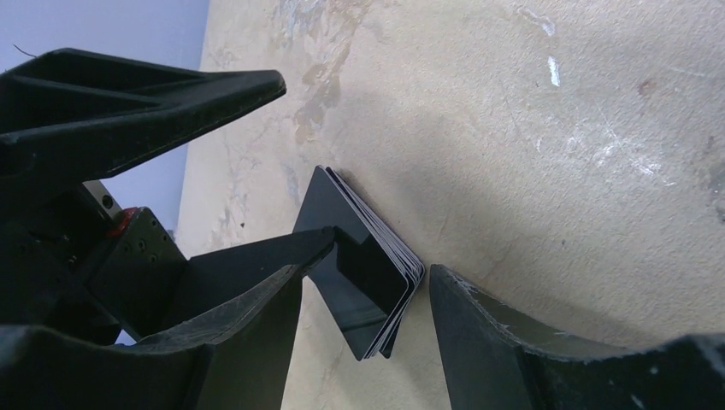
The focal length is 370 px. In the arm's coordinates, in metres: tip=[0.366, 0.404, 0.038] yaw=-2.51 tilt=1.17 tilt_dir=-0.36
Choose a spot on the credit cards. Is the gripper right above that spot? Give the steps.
Credit cards: at (363, 256)
Spot straight below the gripper: (390, 273)
Error right in the picture ≈ -0.017 m
Error up in the picture ≈ 0.005 m
Picture right, in the arm's axes = (cos(yaw), sin(yaw)) = (cos(-2.51), sin(-2.51)) = (-0.807, -0.590)
Picture up, in the arm's axes = (-sin(yaw), cos(yaw)) = (0.590, -0.807)
Move = error right · picture right + error up · picture up = -0.017 · (-0.807, -0.590) + 0.005 · (0.590, -0.807) = (0.017, 0.006) m
New position = tip + move = (0.366, 0.404) + (0.017, 0.006) = (0.383, 0.410) m
Distance to move = √(0.017² + 0.006²) = 0.018 m
Lined up (within 0.02 m)? 0.018 < 0.02, so yes
